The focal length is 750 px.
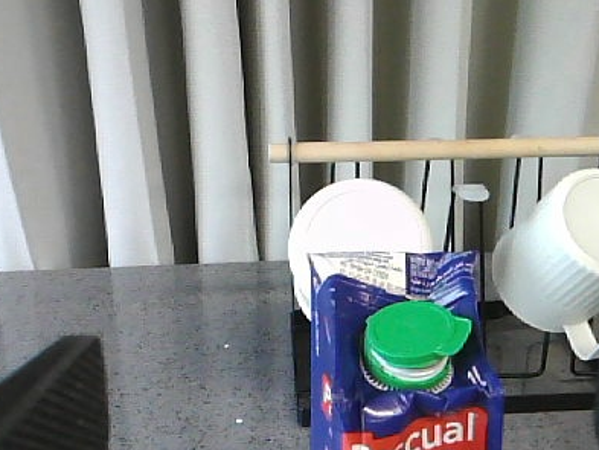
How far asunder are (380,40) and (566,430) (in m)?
0.356

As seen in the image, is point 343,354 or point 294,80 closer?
point 343,354

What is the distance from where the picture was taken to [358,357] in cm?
24.6

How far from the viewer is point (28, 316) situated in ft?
2.139

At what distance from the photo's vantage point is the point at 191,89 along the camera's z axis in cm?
66.4

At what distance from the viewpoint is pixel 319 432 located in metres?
0.262

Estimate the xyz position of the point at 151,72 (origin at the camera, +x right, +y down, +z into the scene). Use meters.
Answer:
(-0.129, -0.134, 0.665)

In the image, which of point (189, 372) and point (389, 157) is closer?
point (389, 157)

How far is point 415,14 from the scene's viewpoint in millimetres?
643

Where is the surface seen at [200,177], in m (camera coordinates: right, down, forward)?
(-0.090, -0.044, 0.696)

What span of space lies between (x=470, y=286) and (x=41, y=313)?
47.8 cm

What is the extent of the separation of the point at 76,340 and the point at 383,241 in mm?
350

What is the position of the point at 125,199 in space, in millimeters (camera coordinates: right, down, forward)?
(-157, -24, 701)

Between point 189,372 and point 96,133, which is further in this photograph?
point 96,133

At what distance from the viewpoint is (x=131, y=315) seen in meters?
0.645

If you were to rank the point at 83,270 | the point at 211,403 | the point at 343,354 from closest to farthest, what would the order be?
the point at 343,354
the point at 211,403
the point at 83,270

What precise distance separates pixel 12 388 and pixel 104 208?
0.678 meters

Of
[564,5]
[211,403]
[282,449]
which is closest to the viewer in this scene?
[282,449]

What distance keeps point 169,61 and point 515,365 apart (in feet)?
1.287

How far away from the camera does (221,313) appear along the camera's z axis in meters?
0.641

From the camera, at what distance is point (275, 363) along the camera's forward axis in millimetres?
571

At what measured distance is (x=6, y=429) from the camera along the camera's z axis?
0.081 metres

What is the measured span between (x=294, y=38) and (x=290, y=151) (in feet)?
0.614
